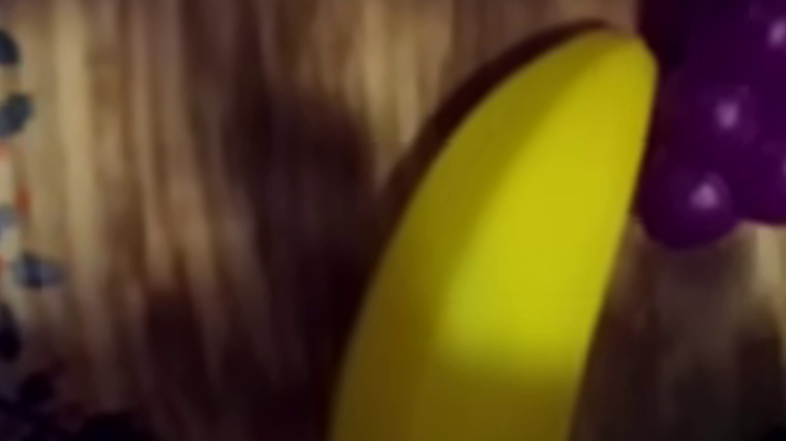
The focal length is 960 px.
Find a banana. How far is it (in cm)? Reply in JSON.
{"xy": [483, 295], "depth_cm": 11.6}
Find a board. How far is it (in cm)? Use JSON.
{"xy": [140, 72], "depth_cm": 12.5}
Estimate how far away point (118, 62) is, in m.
0.124
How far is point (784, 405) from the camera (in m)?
0.171
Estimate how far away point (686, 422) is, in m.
0.166
